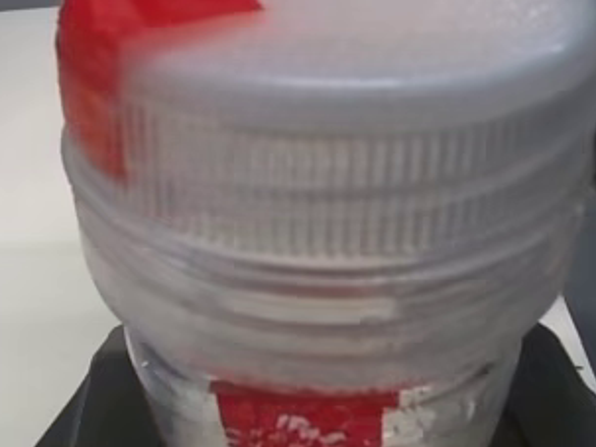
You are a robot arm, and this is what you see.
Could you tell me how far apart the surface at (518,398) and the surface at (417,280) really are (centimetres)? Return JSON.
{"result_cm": 2.2}
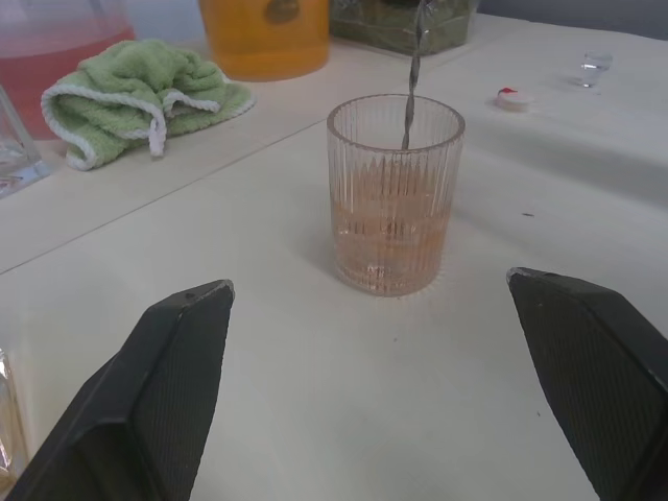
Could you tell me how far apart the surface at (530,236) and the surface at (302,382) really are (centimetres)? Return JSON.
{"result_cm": 18.0}
